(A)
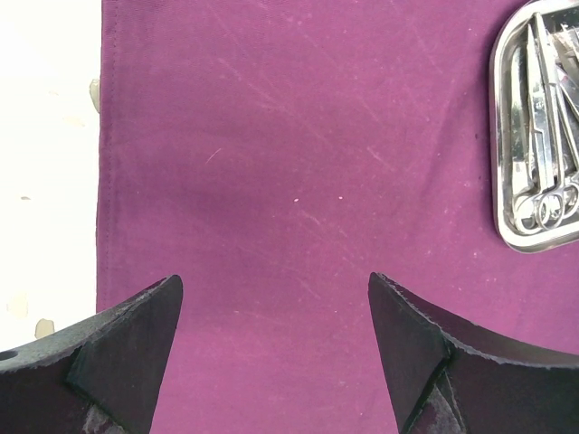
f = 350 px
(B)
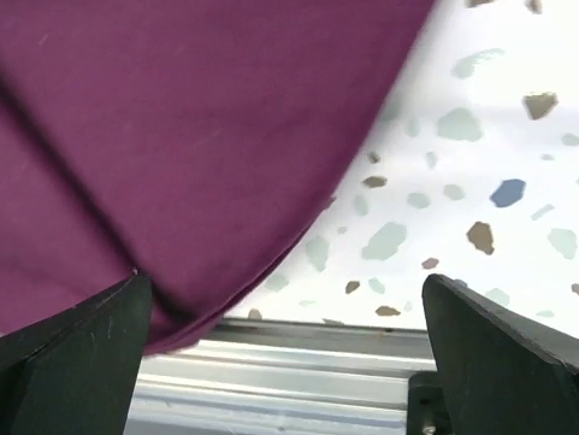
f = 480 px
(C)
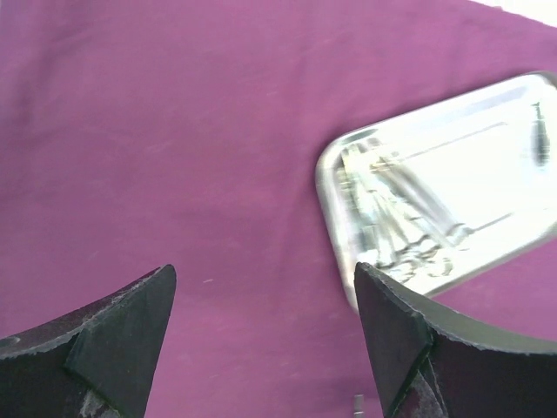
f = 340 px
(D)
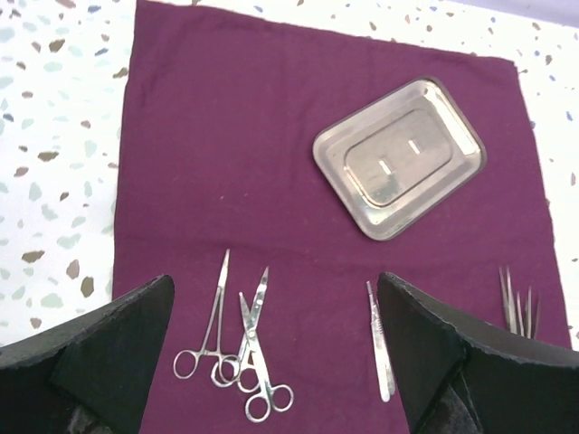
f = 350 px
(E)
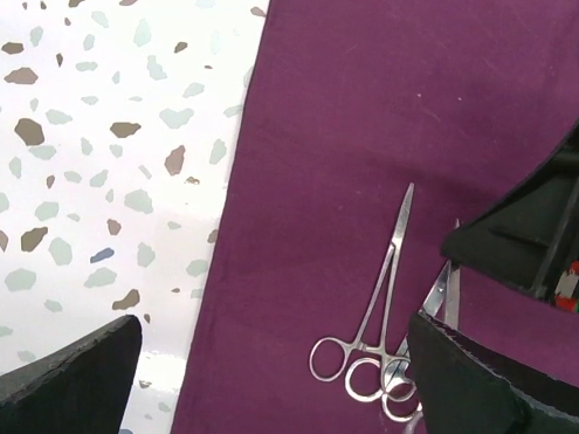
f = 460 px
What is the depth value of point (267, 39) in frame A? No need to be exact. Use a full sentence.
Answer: In camera coordinates, point (267, 39) in frame A has a depth of 19 centimeters.
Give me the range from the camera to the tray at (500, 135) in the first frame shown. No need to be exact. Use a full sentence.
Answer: Looking through the camera, the tray at (500, 135) in the first frame shown is about 23 centimeters away.
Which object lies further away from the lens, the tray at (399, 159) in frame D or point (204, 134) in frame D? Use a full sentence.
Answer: Between the tray at (399, 159) in frame D and point (204, 134) in frame D, the greater distance from the camera belongs to the tray at (399, 159) in frame D.
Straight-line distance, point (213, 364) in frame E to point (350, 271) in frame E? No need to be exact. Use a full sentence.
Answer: The distance separating point (213, 364) in frame E and point (350, 271) in frame E is roughly 11 centimeters.
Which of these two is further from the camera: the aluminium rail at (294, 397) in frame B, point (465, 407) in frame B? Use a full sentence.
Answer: Of the aluminium rail at (294, 397) in frame B and point (465, 407) in frame B, the one with the larger depth is the aluminium rail at (294, 397) in frame B.
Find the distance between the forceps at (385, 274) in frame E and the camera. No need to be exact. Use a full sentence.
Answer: From where the picture was taken, the forceps at (385, 274) in frame E is about 30 centimeters away.
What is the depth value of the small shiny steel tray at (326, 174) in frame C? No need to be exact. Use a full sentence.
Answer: Seen from the camera, the small shiny steel tray at (326, 174) in frame C lies at a depth of 26 centimeters.
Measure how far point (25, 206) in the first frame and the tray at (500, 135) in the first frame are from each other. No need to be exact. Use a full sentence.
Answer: The distance from point (25, 206) in the first frame to the tray at (500, 135) in the first frame is 29 centimeters.
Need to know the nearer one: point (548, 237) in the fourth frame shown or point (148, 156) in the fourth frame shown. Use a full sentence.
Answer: Between point (548, 237) in the fourth frame shown and point (148, 156) in the fourth frame shown, the one closer to the camera is point (148, 156) in the fourth frame shown.
